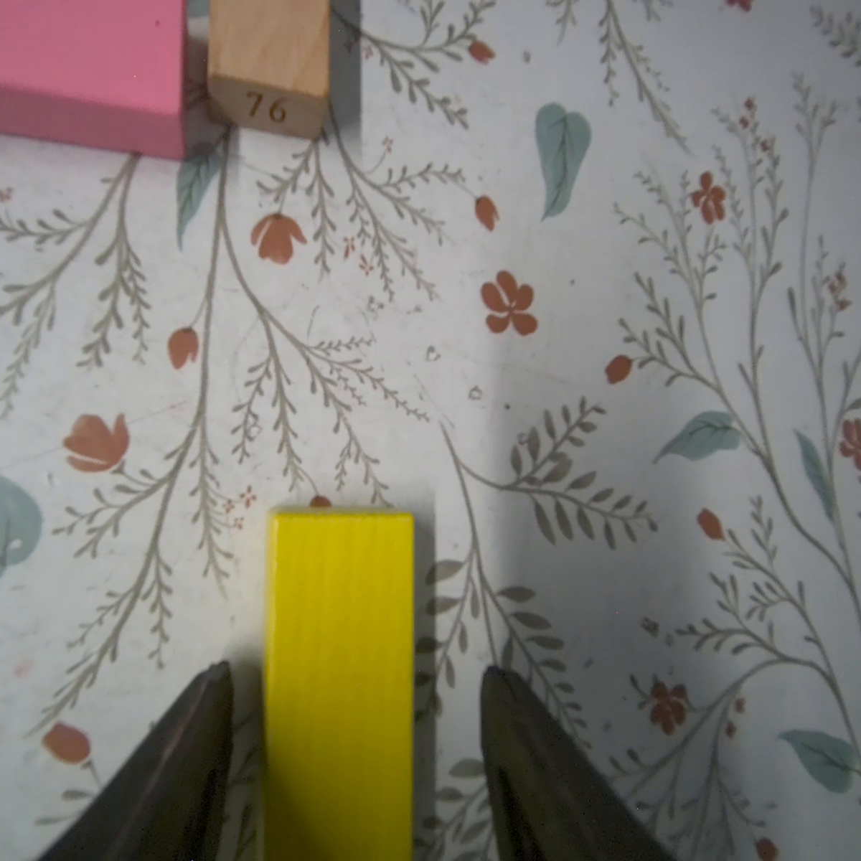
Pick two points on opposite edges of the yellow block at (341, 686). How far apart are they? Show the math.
True size ≈ 2.7 cm
Edges: (264, 686), (412, 687)
Size in the image = √((412 - 264)² + (687 - 686)²) = 148 px
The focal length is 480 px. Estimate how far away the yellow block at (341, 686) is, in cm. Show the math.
Depth = focal length · true size / size in the image = 480 · 2.7 / 148 = 8.8 cm
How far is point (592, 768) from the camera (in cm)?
6.7
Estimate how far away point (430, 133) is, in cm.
12.4
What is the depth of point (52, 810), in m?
0.09
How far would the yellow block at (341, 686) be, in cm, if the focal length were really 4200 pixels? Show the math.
Depth = focal length · true size / size in the image = 4200 · 2.7 / 148 = 76.6 cm
